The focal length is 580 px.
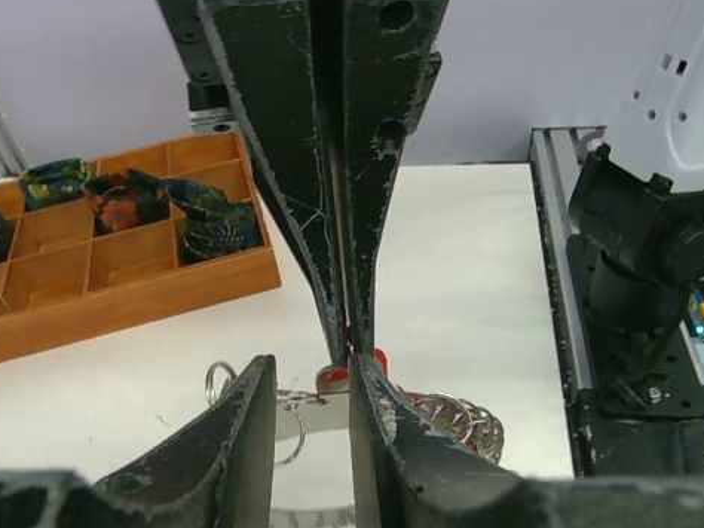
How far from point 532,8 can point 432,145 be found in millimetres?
189

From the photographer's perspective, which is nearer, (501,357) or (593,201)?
(593,201)

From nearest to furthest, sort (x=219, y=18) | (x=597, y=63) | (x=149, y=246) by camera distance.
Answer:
(x=219, y=18)
(x=149, y=246)
(x=597, y=63)

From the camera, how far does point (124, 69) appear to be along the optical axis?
0.725 meters

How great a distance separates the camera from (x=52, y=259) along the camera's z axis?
562mm

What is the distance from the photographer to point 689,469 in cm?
38.0

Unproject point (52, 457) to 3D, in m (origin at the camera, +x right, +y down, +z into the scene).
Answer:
(-0.236, 0.152, 0.435)

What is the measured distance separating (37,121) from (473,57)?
0.588 metres

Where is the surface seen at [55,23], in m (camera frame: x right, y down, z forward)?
(-0.362, -0.293, 0.694)

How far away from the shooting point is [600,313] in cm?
46.1

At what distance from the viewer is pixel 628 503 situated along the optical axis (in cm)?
3.3

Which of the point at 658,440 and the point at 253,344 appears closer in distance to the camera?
the point at 658,440

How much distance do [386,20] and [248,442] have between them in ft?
0.283

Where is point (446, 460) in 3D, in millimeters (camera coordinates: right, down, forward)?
(13, 28, 81)

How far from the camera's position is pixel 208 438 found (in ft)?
0.292

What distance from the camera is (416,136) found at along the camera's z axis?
745mm

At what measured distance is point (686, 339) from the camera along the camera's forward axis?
1.511 ft

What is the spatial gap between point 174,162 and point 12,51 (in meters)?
0.267

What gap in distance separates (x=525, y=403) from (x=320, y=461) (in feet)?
0.520

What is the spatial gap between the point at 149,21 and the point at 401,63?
0.654m

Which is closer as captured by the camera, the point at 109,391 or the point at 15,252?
the point at 109,391

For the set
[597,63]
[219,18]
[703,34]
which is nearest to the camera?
[219,18]

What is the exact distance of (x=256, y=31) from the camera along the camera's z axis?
11.7cm
